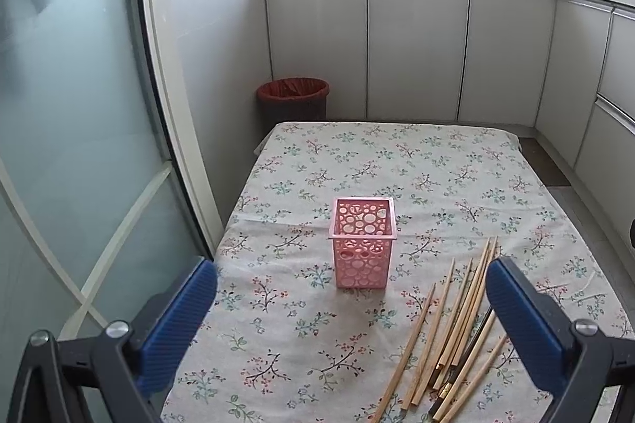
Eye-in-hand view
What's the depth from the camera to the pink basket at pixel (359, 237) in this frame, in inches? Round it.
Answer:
It's about 14 in away.
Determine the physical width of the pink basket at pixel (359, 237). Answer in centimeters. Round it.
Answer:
7 cm or so.
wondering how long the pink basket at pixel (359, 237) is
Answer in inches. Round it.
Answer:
Probably 5 in.
